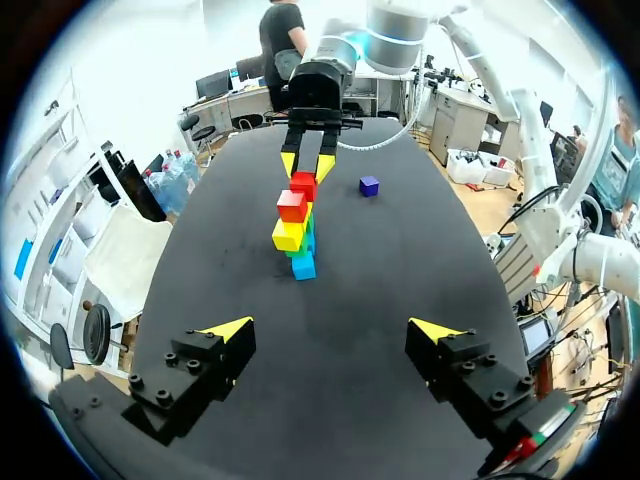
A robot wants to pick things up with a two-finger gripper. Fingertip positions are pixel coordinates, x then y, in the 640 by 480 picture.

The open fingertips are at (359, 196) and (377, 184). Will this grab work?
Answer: Yes

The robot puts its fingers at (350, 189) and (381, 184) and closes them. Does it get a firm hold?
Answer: Yes

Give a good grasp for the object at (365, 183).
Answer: [[357, 181], [382, 199]]

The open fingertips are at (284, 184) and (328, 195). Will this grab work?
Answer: Yes

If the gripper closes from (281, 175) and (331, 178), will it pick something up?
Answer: No

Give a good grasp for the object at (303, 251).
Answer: [[271, 210], [319, 211]]

